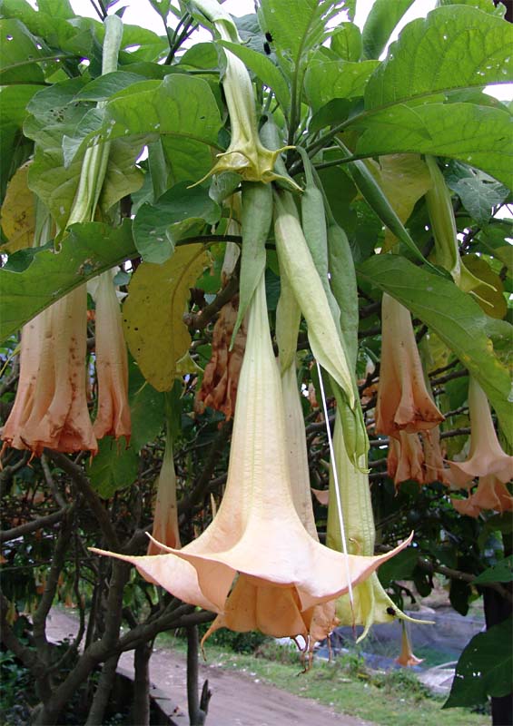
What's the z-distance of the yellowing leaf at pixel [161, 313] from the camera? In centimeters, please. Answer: 109.5 centimeters
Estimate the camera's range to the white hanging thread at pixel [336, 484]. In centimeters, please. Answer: 74.2 centimeters
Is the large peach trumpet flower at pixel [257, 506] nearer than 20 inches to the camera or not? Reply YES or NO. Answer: NO
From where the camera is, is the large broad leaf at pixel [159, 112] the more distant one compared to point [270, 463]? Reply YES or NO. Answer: YES
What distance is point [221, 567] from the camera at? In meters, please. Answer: 0.641 meters
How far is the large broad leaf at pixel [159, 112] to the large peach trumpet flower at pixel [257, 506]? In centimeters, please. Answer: 37.0 centimeters
